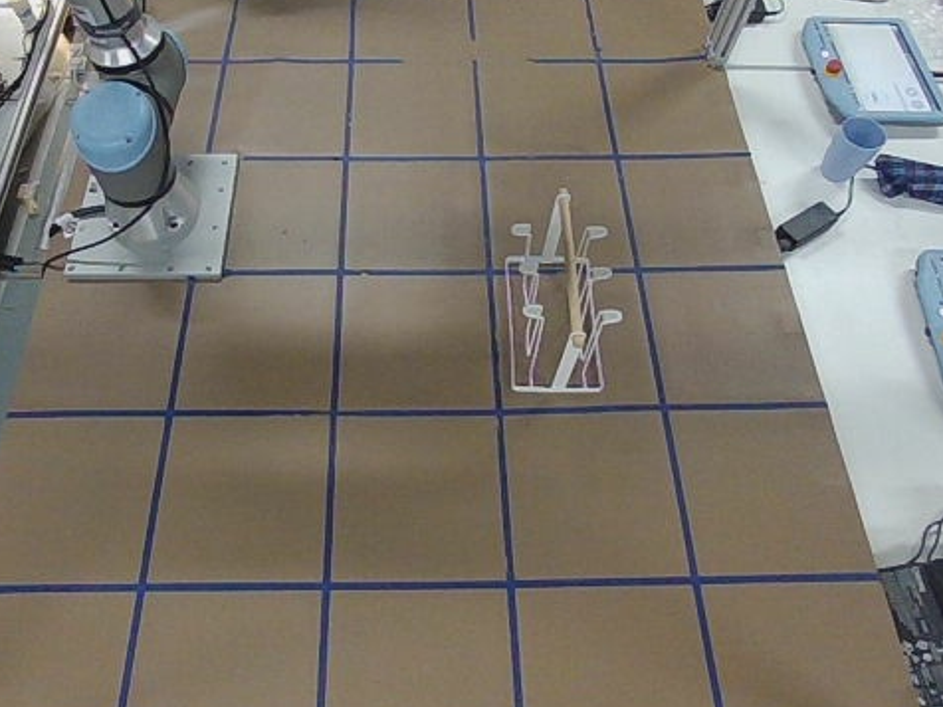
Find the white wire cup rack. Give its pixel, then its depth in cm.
(555, 329), 111.2 cm
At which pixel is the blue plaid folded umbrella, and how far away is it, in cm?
(902, 179), 132.4 cm
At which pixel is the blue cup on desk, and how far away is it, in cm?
(856, 141), 130.3 cm
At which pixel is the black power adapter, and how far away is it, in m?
(819, 214), 1.300 m
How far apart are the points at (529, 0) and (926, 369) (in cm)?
98.9
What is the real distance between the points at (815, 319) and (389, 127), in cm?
80.2
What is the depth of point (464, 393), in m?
1.076
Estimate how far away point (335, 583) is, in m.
0.945
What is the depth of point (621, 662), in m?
0.897
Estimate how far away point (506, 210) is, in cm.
123.4
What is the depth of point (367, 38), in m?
1.450
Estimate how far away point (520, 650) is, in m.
0.906
